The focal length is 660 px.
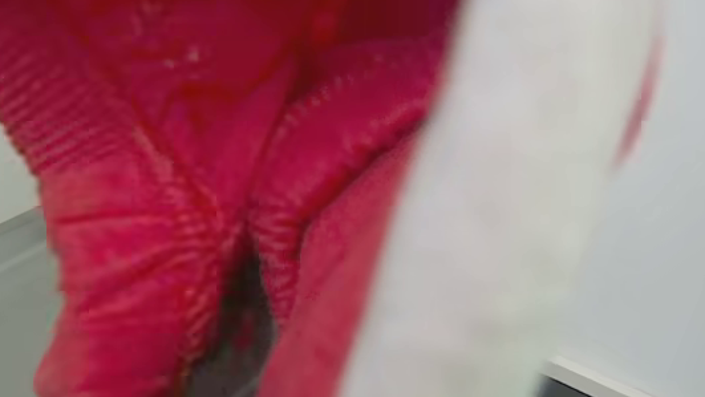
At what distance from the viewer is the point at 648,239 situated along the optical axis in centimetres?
65.5

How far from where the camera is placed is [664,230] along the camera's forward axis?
2.104 ft

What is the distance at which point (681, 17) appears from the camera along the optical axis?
1.846 feet

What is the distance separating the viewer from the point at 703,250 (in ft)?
2.06

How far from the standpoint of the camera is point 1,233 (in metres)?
0.82
